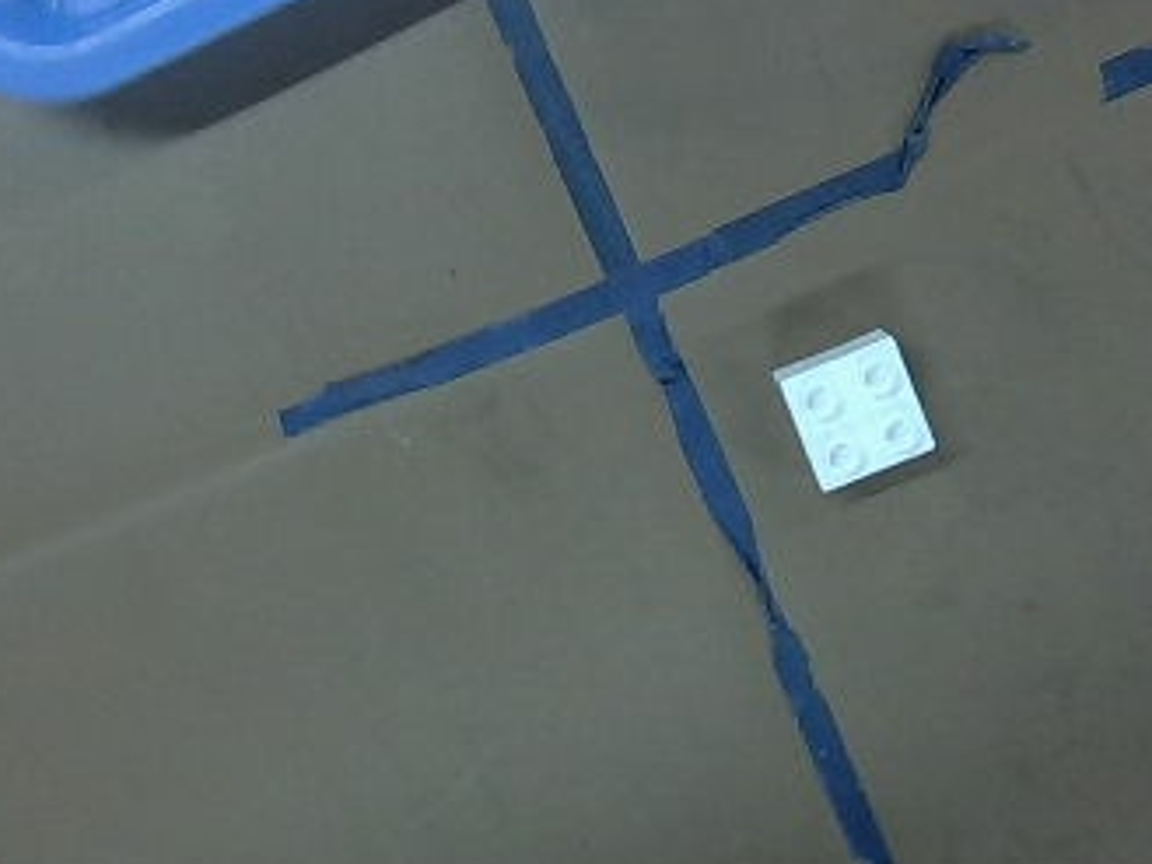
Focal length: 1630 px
width of the block at (x=859, y=418) in scene - 0.034 m
the block at (x=859, y=418) depth from viewpoint - 0.424 m
